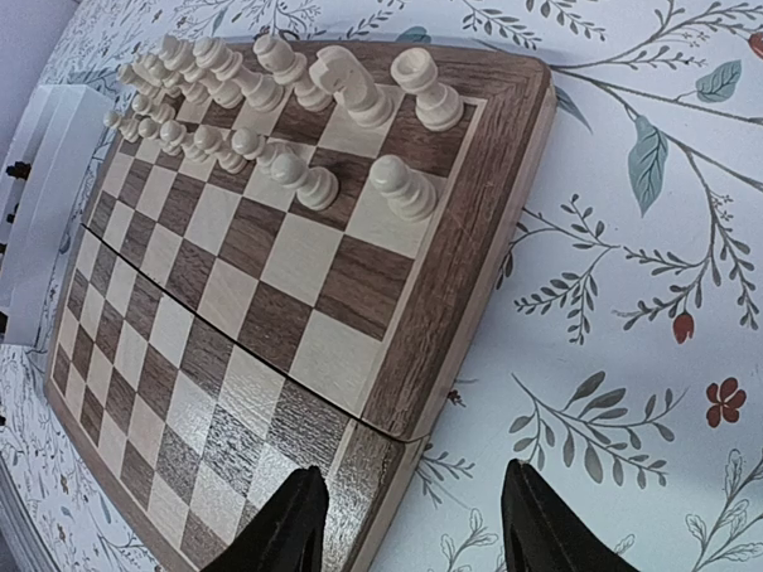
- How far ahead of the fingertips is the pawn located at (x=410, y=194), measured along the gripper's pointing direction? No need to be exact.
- About 68 mm along the axis.
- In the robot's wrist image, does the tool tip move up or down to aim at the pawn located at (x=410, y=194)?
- Needs to go up.
